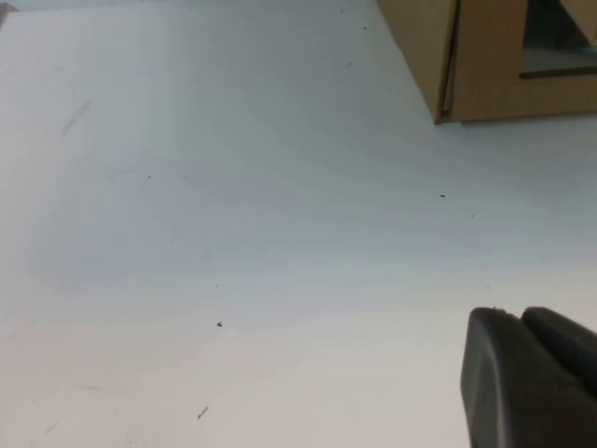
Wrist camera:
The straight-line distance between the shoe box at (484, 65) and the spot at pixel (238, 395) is 10.5 in.
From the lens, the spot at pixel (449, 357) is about 10.3 in away.
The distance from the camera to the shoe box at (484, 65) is 14.8 in.
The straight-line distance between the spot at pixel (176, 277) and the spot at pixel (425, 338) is 5.4 in.
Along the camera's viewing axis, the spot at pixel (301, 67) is 20.3 in out.
